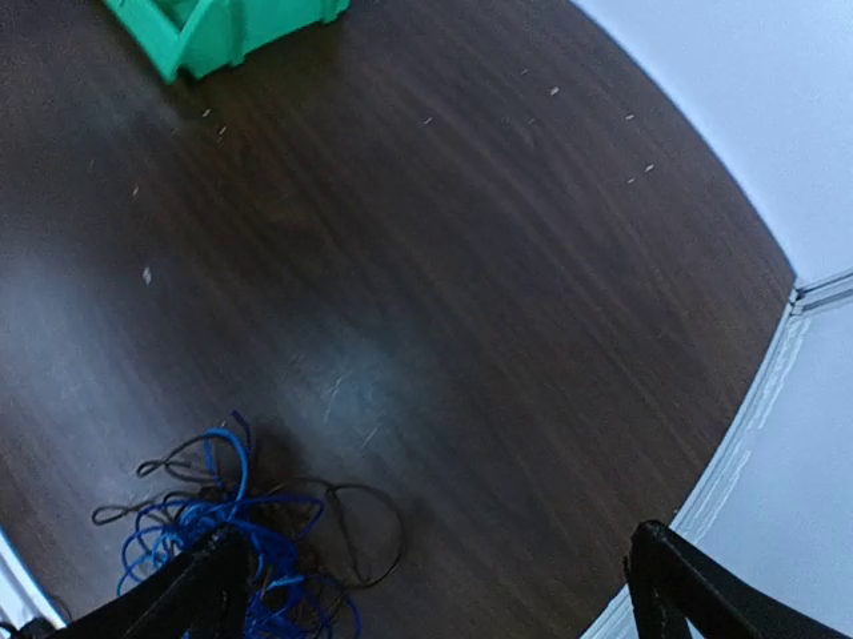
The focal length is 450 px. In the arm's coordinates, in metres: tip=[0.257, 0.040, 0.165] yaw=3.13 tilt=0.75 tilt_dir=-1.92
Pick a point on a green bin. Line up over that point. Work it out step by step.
Green bin: pixel (200, 36)
Where the gripper would land: (356, 491)
Gap right in the image ≈ -0.127 m
Gap up in the image ≈ 0.272 m
Image right, in the arm's axes = (cos(yaw), sin(yaw)) = (cos(3.13), sin(3.13)) = (-1.000, 0.012)
Image up, in the arm's axes = (-sin(yaw), cos(yaw)) = (-0.012, -1.000)
Move = gap right · image right + gap up · image up = -0.127 · (-1.000, 0.012) + 0.272 · (-0.012, -1.000) = (0.124, -0.274) m
Goal = tip + move = (0.257, 0.040) + (0.124, -0.274) = (0.381, -0.234) m
Distance to move = √(0.124² + (-0.274)²) = 0.301 m
Already lined up (within 0.02 m)? 0.301 ≥ 0.02, so no
